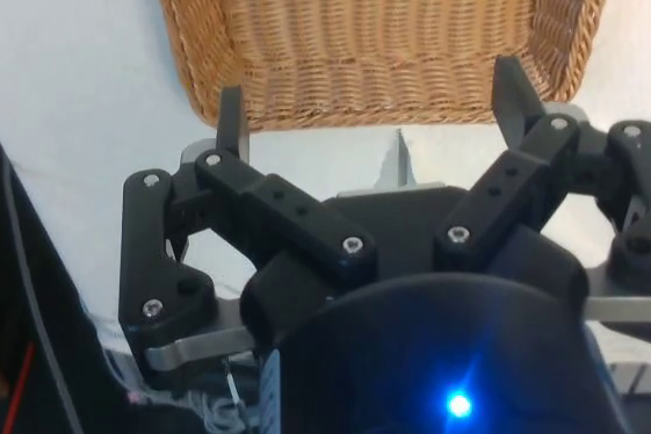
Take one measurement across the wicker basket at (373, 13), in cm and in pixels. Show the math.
True size ≈ 29.7 cm
Opposite edges: (164, 13), (600, 13)
Size in pixels = 600 - 164 = 436 px
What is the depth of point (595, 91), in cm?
60.4
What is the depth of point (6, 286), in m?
1.153
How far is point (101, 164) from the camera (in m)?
0.690
